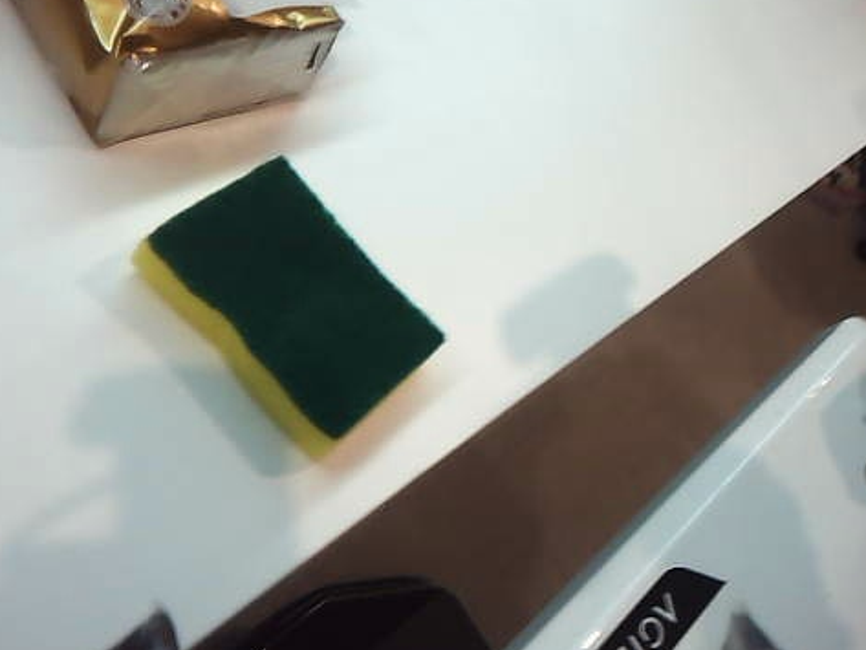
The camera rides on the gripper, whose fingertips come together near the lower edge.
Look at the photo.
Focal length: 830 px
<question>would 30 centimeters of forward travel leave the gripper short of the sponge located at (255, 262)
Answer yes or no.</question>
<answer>No.</answer>
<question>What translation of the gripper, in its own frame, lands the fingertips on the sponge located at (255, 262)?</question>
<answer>Left: 9.8 centimeters, then down: 5.8 centimeters, then forward: 22.1 centimeters.</answer>
